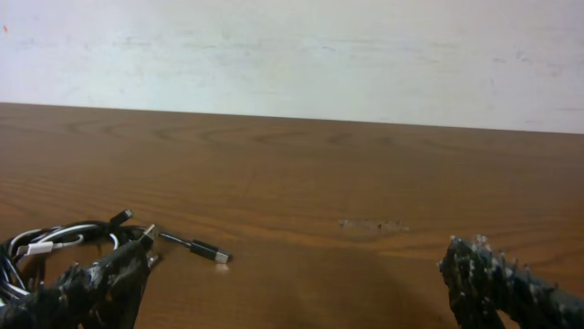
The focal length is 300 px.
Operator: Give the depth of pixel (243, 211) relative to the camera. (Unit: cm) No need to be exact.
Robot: 37 centimetres
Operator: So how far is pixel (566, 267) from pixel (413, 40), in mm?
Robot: 396 millimetres
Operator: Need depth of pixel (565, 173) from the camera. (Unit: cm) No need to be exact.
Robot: 43 centimetres
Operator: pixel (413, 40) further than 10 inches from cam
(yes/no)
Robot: Yes
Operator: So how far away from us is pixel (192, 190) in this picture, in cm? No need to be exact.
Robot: 41 centimetres
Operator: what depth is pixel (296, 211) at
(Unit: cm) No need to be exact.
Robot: 37 centimetres
